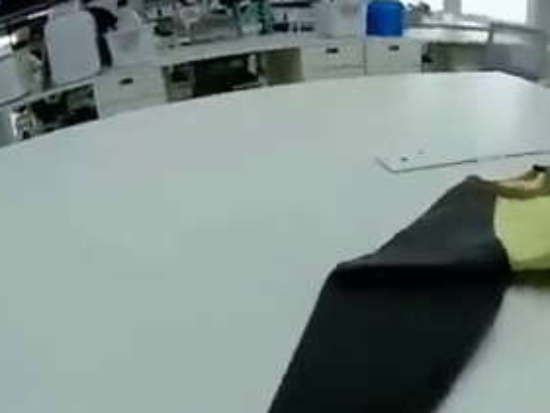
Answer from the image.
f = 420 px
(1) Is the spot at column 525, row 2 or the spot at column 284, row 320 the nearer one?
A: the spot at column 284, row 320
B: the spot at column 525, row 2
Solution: A: the spot at column 284, row 320
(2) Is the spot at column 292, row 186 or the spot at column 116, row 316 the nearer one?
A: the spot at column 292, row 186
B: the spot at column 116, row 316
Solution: B: the spot at column 116, row 316
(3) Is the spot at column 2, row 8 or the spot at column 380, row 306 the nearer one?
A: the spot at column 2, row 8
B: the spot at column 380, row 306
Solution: B: the spot at column 380, row 306
